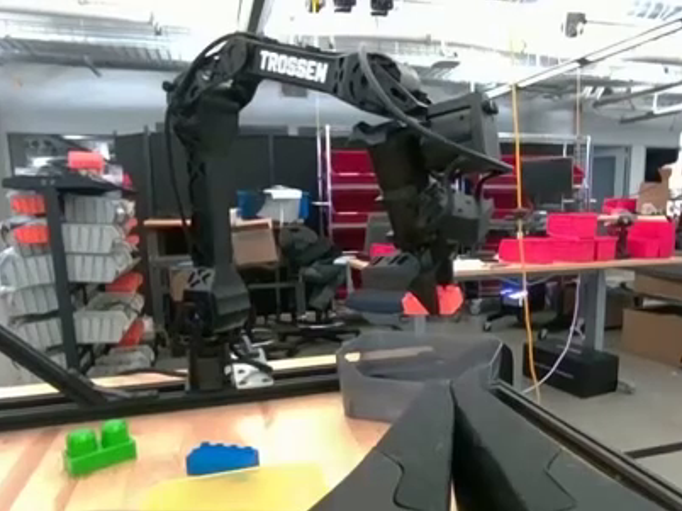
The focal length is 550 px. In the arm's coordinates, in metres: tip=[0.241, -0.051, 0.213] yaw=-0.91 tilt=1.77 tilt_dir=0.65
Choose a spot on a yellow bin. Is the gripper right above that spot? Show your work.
Yellow bin: pixel (272, 489)
Spot straight below the gripper: below the picture
Offset right in the picture ≈ -0.105 m
Offset up in the picture ≈ 0.282 m
Picture right, in the arm's axes = (cos(yaw), sin(yaw)) = (cos(-0.91), sin(-0.91)) = (0.614, -0.790)
Picture up, in the arm's axes = (-sin(yaw), cos(yaw)) = (0.790, 0.614)
Move = offset right × picture right + offset up × picture up = -0.105 × (0.614, -0.790) + 0.282 × (0.790, 0.614) = (0.158, 0.256) m
New position = tip + move = (0.241, -0.051) + (0.158, 0.256) = (0.399, 0.205) m
Distance to move = √(0.158² + 0.256²) = 0.301 m
Lined up (within 0.02 m)? 0.301 ≥ 0.02, so no
